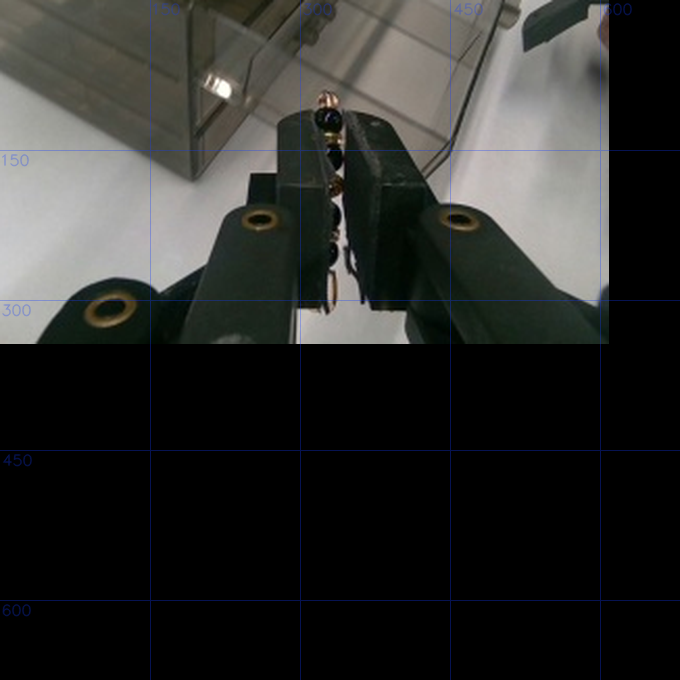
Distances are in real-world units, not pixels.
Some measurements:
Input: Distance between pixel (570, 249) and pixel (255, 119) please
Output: 17.2 cm
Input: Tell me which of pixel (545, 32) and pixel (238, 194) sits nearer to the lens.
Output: pixel (238, 194)
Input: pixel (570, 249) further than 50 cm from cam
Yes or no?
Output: no
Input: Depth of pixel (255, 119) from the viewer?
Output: 24.1 cm
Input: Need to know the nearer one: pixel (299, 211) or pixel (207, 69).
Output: pixel (299, 211)
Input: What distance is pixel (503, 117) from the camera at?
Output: 27.5 cm
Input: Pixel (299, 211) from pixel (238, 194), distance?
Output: 13.9 cm
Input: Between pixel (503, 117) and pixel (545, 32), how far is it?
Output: 5.3 cm
